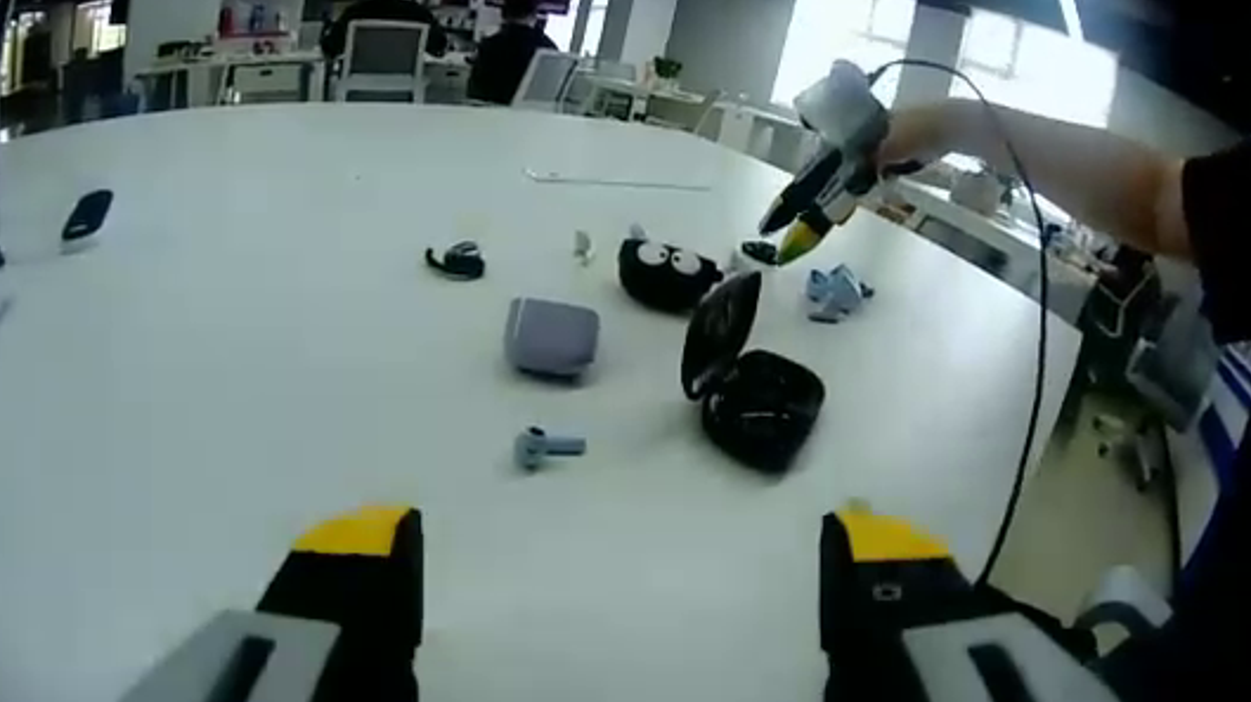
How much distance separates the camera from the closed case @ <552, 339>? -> 24.8 cm
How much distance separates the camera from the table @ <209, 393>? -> 17.1 cm
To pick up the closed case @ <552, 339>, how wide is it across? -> 4.8 cm
